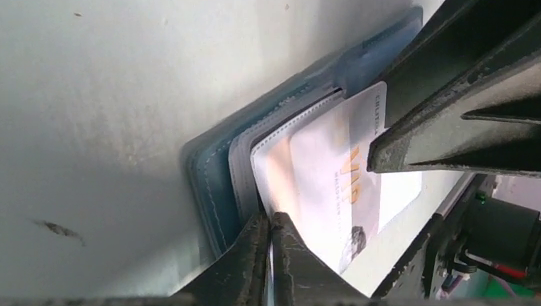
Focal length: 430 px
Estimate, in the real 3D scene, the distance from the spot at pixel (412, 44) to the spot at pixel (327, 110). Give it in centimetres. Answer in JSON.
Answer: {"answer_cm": 4.4}
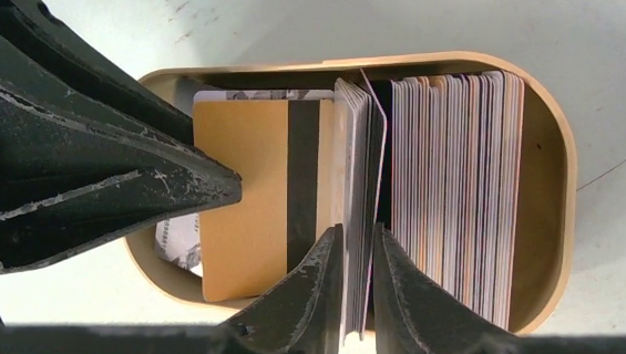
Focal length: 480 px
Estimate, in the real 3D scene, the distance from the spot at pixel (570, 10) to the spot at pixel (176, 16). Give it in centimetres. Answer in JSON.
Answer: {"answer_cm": 18.1}
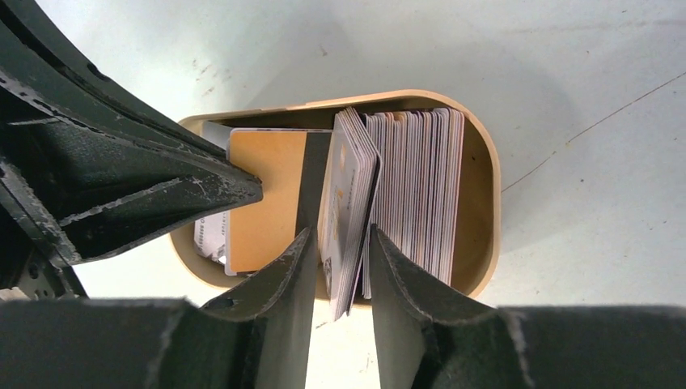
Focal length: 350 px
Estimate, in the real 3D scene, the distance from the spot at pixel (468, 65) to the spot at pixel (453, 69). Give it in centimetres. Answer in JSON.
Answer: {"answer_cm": 0.7}
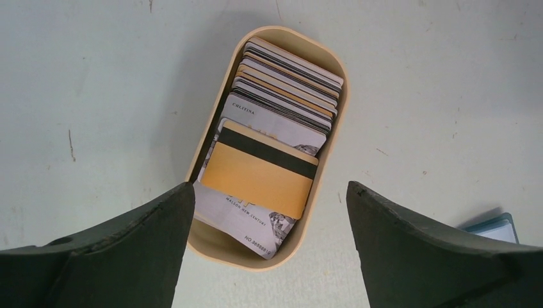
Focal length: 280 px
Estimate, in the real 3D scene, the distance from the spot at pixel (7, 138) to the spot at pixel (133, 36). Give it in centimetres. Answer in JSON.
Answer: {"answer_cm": 12.4}
